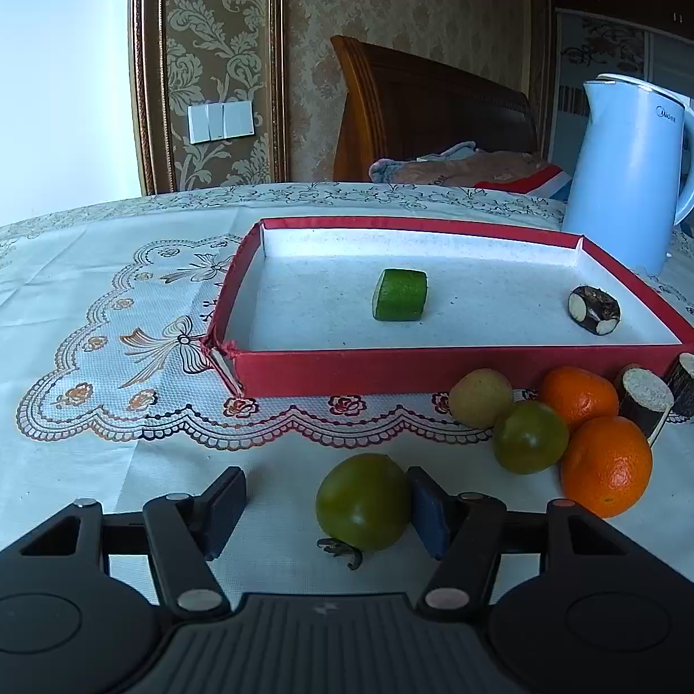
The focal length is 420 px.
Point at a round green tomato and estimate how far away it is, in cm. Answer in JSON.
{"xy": [364, 501], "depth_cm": 13.4}
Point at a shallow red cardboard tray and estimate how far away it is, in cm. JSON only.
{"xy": [441, 369], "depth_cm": 19.9}
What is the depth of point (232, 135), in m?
0.87
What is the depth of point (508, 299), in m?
0.30
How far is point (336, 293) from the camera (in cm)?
30.1
